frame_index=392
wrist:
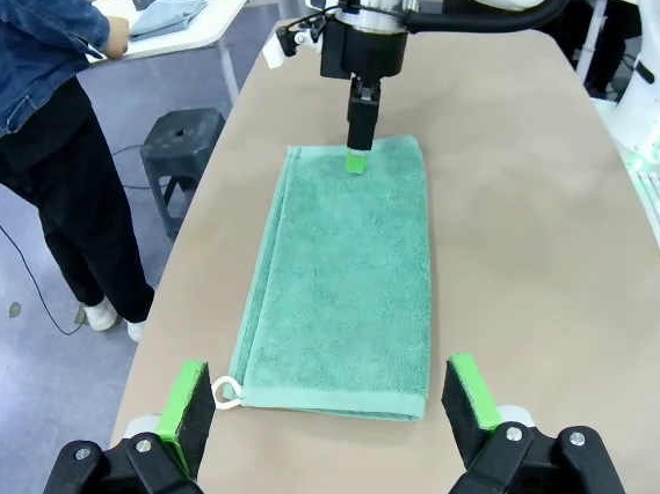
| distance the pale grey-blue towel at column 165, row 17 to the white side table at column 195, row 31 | 9.0 centimetres |
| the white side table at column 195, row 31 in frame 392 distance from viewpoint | 85.8 centimetres |
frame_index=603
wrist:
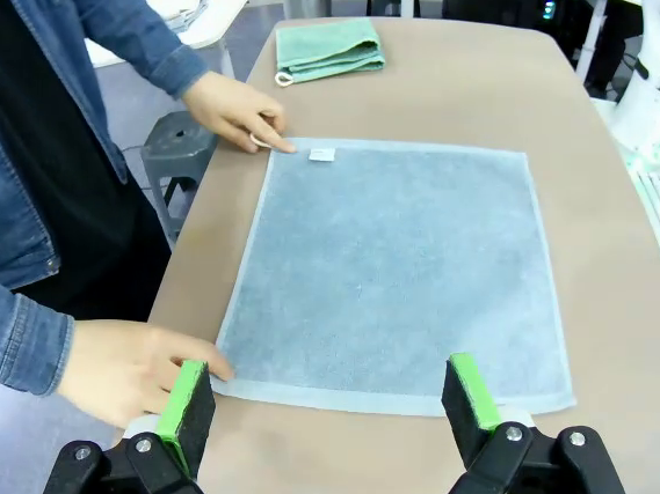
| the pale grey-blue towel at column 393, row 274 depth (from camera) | 42.4 centimetres |
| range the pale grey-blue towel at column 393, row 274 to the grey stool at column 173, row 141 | 116.4 centimetres |
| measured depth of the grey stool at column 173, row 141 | 134.2 centimetres |
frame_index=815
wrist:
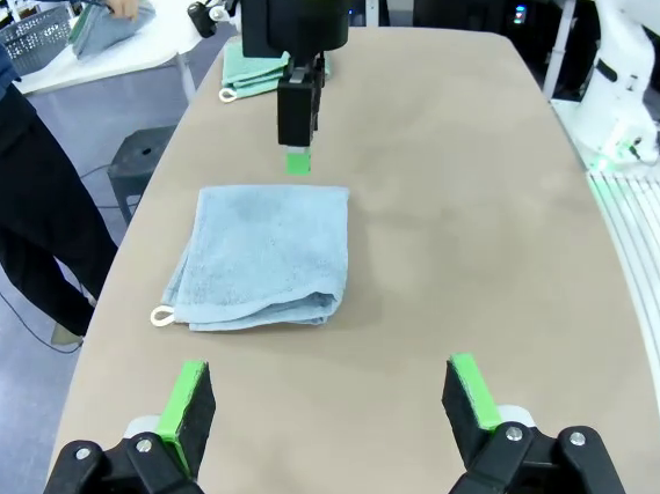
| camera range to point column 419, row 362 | 36.2 centimetres |
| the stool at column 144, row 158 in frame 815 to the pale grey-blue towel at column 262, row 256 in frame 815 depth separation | 88.0 centimetres |
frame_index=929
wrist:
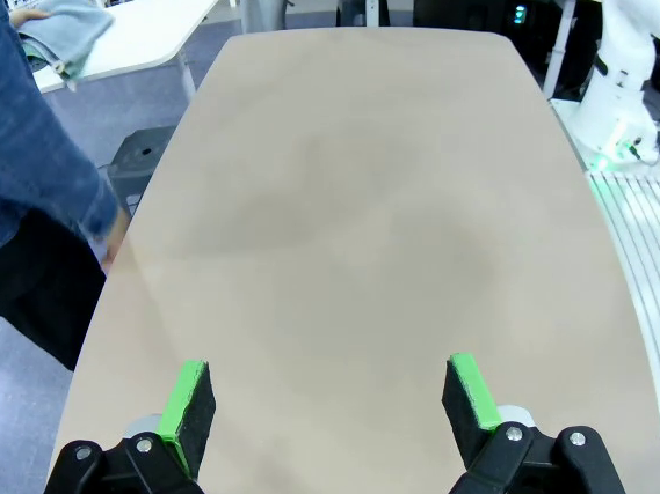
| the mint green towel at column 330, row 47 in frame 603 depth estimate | 67.9 centimetres |
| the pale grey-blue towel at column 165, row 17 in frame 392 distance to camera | 84.5 centimetres |
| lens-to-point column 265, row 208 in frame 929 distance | 49.0 centimetres |
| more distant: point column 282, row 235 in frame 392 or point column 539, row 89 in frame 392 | point column 539, row 89 in frame 392 |
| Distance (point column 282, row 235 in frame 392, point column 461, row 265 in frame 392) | 19.7 centimetres |
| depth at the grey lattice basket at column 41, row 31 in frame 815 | 88.8 centimetres |
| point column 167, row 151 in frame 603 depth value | 131.8 centimetres |
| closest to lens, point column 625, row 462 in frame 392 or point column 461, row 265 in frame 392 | point column 625, row 462 in frame 392 |
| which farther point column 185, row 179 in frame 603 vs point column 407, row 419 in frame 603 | point column 185, row 179 in frame 603 |
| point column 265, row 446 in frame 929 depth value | 32.3 centimetres |
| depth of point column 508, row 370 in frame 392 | 35.2 centimetres |
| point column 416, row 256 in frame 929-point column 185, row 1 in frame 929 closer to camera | point column 416, row 256 in frame 929 |
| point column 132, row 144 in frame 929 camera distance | 139.1 centimetres |
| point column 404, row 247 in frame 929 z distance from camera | 44.3 centimetres |
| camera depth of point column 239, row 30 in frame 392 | 275.8 centimetres |
